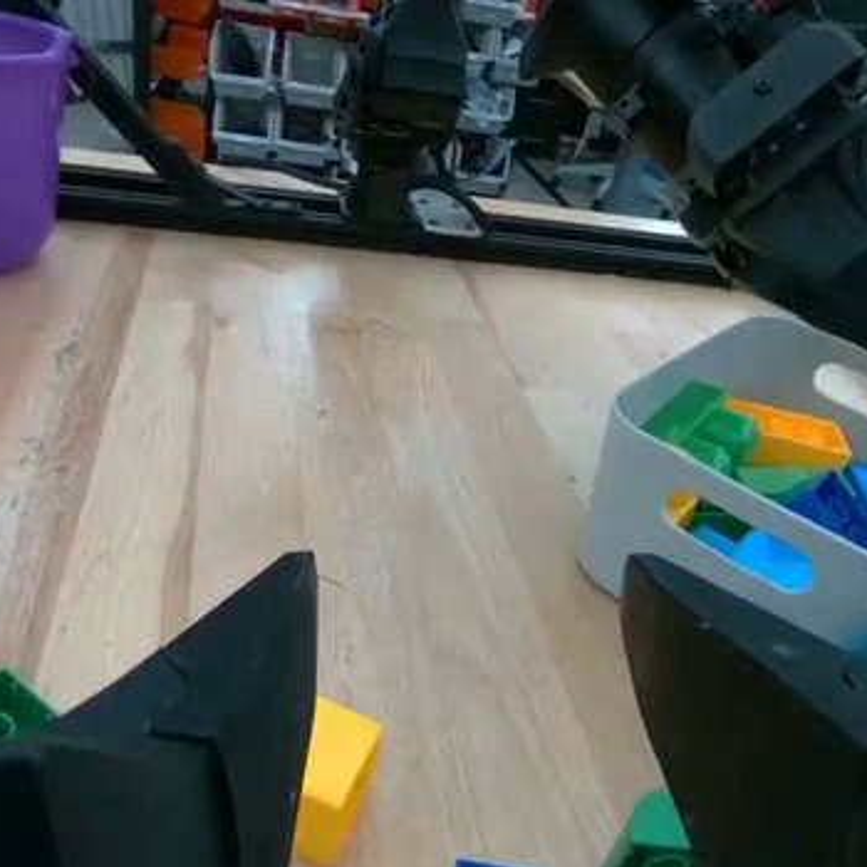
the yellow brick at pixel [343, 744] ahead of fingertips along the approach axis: 8.6 centimeters.
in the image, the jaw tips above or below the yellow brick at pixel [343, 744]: Above.
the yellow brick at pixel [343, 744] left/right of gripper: Left.
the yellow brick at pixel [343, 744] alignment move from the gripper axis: 2.8 centimeters to the left, 10.0 centimeters down.
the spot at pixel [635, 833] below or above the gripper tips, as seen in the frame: Below.
